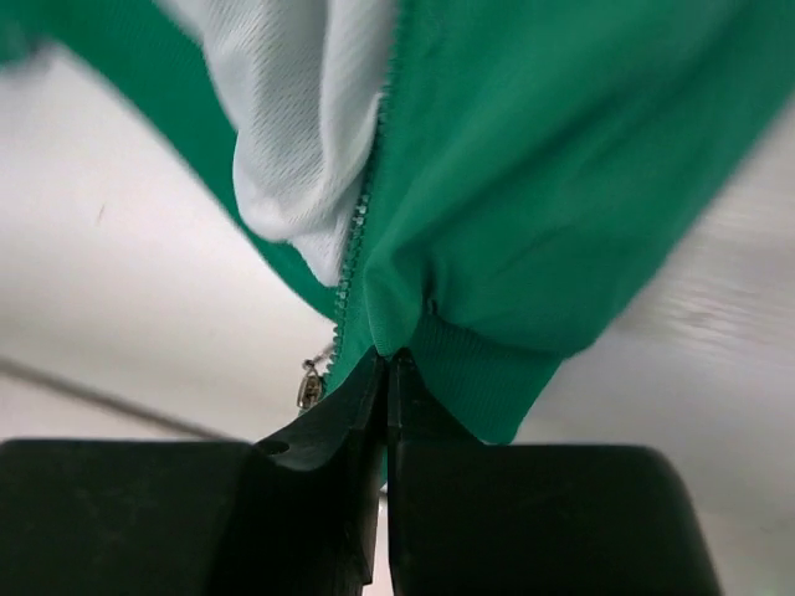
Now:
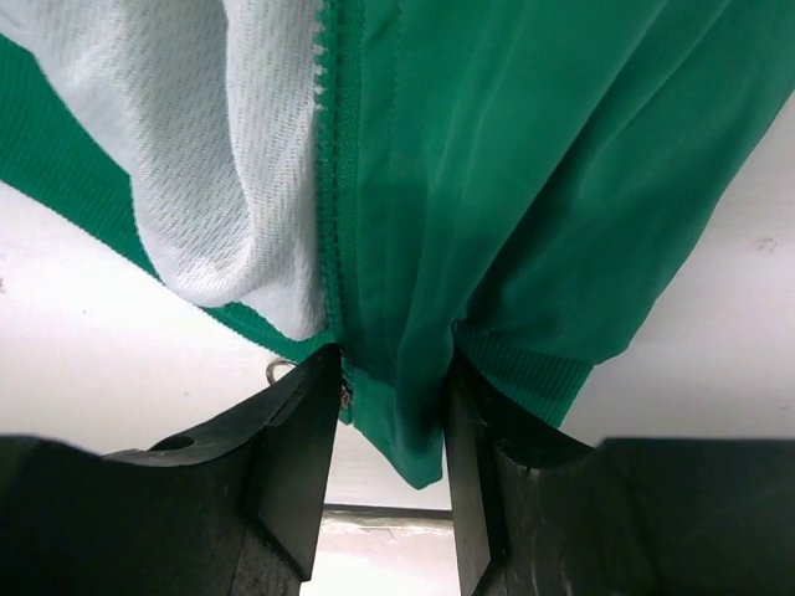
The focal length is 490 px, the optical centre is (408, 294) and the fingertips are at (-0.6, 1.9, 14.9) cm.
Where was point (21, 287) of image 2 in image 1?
[116, 222]
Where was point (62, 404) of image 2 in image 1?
[118, 324]
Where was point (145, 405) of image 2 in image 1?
[178, 339]
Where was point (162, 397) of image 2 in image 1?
[191, 337]
